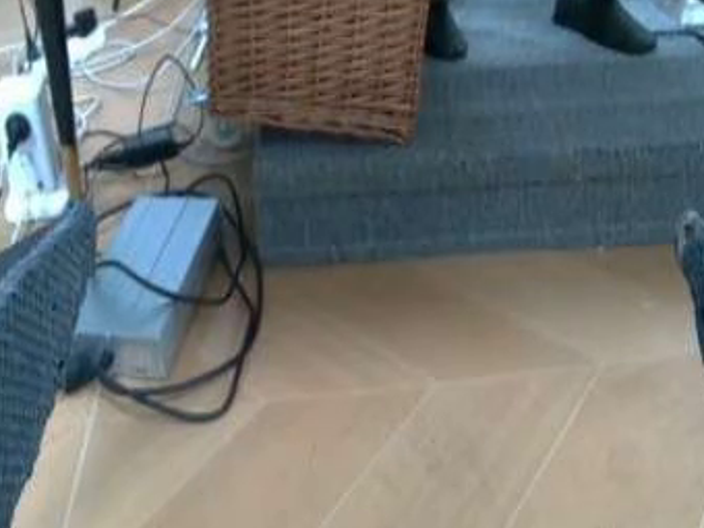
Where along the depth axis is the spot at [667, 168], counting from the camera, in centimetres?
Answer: 91.2 centimetres
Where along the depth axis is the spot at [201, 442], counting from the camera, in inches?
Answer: 28.4 inches
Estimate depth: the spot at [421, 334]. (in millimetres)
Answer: 833 millimetres
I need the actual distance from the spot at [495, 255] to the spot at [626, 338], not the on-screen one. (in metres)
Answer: 0.191 metres
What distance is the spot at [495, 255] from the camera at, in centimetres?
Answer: 93.7 centimetres
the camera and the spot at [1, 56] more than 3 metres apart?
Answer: no
